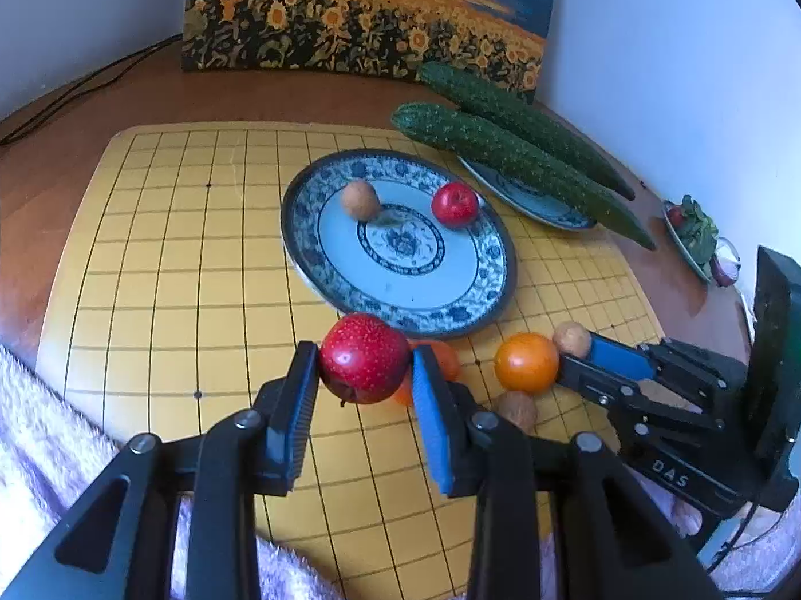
Q: What gripper opening do I need for the red apple at pixel (x=365, y=358)?
A: approximately 29 mm
Q: Estimate the distance from the camera to the orange fruit at pixel (x=527, y=361).
A: approximately 153 mm
Q: Length of the straight line joining the orange fruit at pixel (x=527, y=361) and the blue patterned plate at pixel (x=428, y=278)?
A: approximately 75 mm
Q: Which is closer to the camera if you compare the yellow gridded board and the blue patterned plate at pixel (x=428, y=278)?
A: the yellow gridded board
Q: Work out how far the red apple at pixel (x=365, y=358) is from the camera's viewpoint.
A: approximately 107 mm
